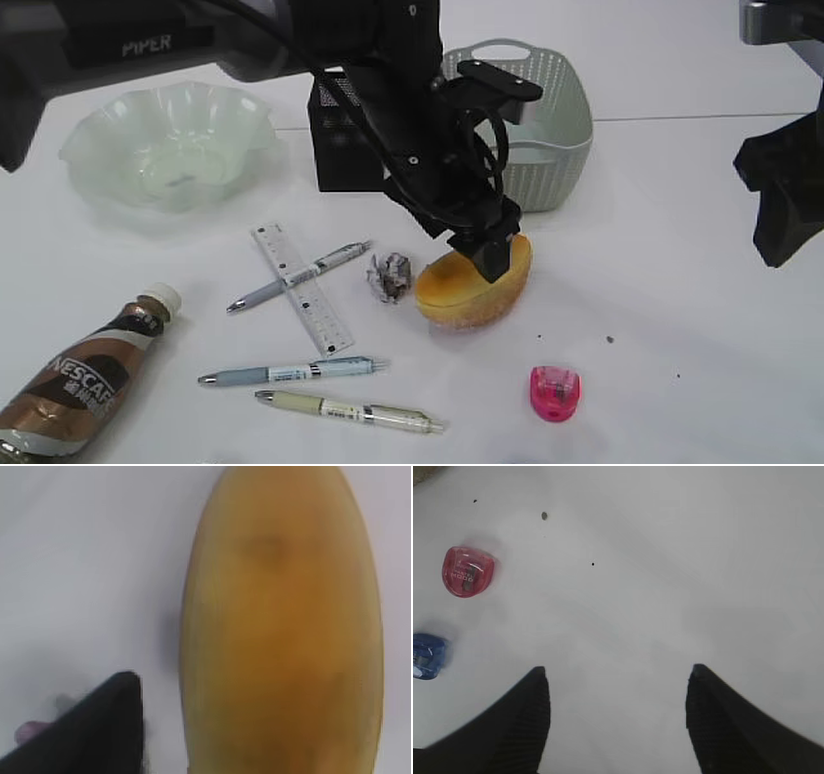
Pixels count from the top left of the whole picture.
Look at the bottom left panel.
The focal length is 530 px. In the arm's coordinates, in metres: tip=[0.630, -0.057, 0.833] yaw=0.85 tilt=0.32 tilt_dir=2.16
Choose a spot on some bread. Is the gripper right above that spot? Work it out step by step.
Bread: at (281, 640)
Spot straight below the gripper: (288, 696)
Gap right in the image: about -0.001 m
Gap up in the image: about 0.014 m
Image right, in the arm's axes = (cos(yaw), sin(yaw)) = (cos(0.85), sin(0.85)) = (0.660, 0.751)
Image up, in the arm's axes = (-sin(yaw), cos(yaw)) = (-0.751, 0.660)
Move = gap right * image right + gap up * image up = -0.001 * (0.660, 0.751) + 0.014 * (-0.751, 0.660) = (-0.011, 0.008) m
Goal = tip + move = (0.630, -0.057) + (-0.011, 0.008) = (0.619, -0.049) m
Length of the move = sqrt((-0.011)^2 + 0.008^2) = 0.014 m
Lined up (within 0.02 m)? 0.014 < 0.02, so yes
